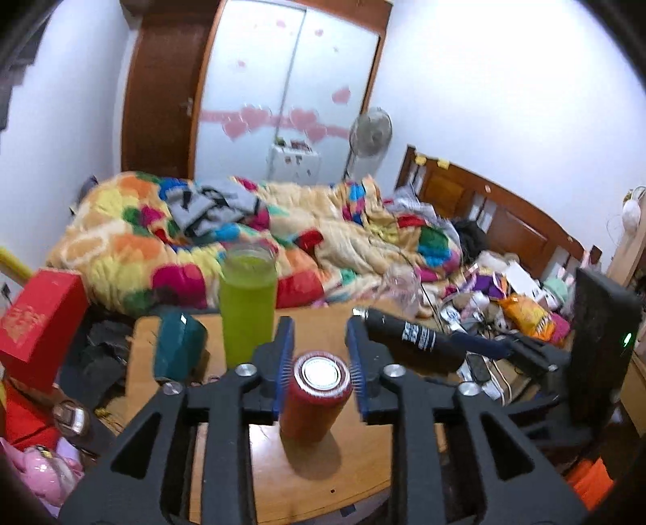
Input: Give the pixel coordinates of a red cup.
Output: (317, 398)
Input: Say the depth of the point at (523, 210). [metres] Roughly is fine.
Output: About 0.95 meters
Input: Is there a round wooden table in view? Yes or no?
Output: Yes
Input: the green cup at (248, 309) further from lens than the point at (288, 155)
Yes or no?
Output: No
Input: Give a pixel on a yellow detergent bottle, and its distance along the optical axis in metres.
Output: Not found
